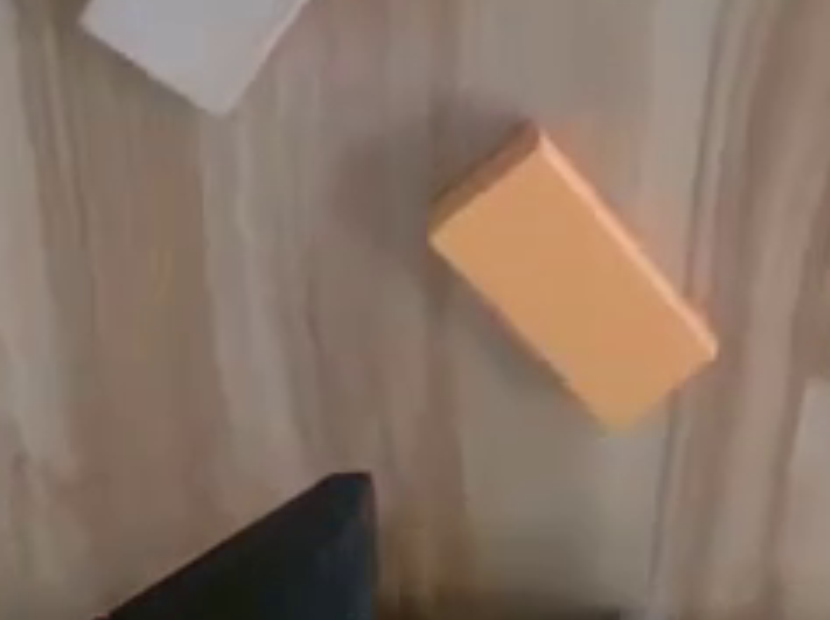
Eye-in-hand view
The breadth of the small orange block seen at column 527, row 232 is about 0.031 m.
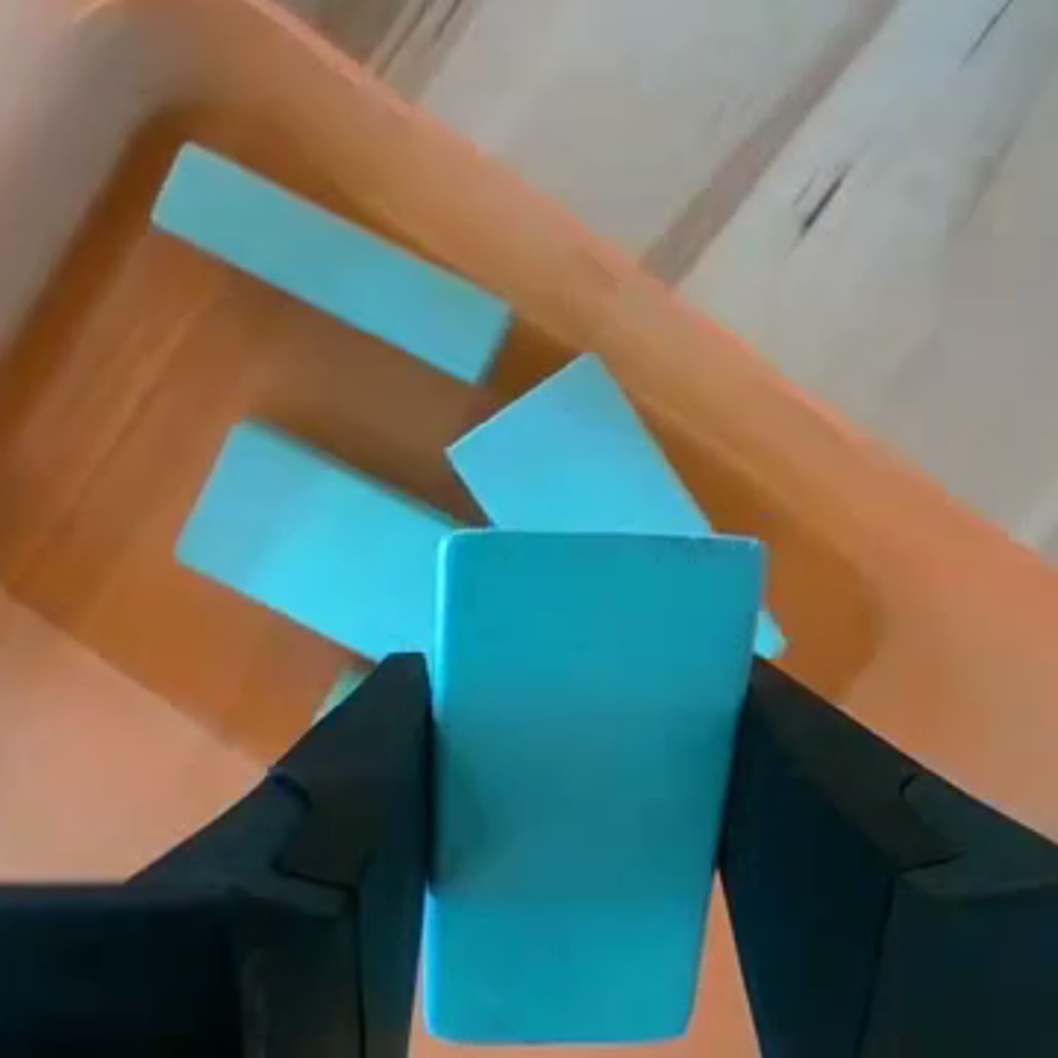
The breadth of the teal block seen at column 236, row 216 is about 0.015 m.
